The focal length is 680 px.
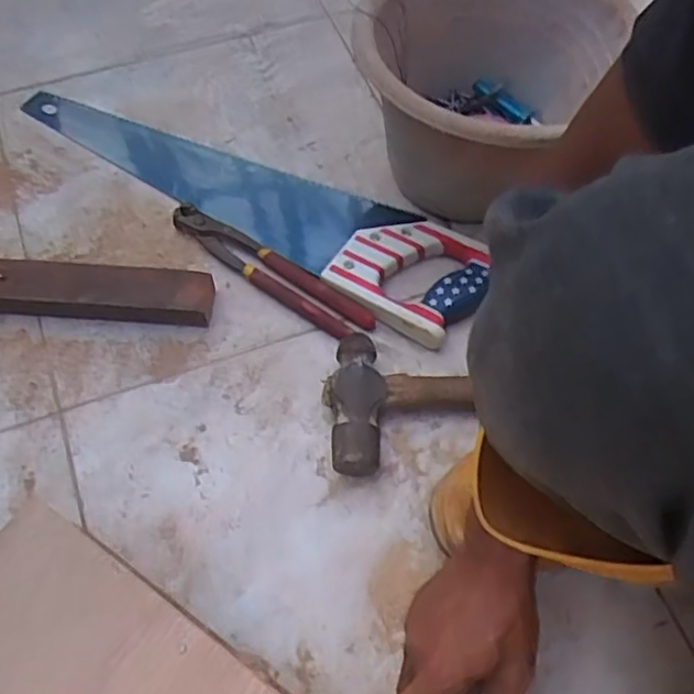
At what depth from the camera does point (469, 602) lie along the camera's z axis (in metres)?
0.439

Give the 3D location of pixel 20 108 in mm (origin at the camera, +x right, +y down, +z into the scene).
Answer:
(-357, -261, 735)

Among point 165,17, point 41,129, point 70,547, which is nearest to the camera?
point 70,547

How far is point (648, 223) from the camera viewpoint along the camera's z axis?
175 millimetres

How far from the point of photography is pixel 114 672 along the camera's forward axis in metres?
0.419

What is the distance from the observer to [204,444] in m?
0.571

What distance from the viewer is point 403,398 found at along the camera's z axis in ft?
1.881

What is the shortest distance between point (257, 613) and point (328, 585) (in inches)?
2.23

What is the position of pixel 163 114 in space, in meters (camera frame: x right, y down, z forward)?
(-0.203, -0.256, 0.747)

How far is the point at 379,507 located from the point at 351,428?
2.76 inches

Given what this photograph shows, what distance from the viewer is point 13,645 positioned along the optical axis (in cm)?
43.0

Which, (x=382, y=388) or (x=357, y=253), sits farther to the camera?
(x=357, y=253)

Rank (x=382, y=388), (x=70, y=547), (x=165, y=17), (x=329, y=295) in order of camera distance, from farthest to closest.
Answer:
1. (x=165, y=17)
2. (x=329, y=295)
3. (x=382, y=388)
4. (x=70, y=547)

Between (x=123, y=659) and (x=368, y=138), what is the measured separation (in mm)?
555

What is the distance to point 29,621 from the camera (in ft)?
1.433

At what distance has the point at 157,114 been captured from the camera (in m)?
0.744

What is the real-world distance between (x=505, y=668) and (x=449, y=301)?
30.4cm

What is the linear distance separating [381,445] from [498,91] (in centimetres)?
38.1

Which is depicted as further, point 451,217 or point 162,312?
point 451,217

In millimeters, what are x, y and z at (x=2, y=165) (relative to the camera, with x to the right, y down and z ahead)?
(-360, -190, 702)

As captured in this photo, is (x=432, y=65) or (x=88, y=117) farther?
(x=88, y=117)

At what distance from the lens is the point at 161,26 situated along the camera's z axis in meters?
0.806

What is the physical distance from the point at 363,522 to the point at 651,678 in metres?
0.233
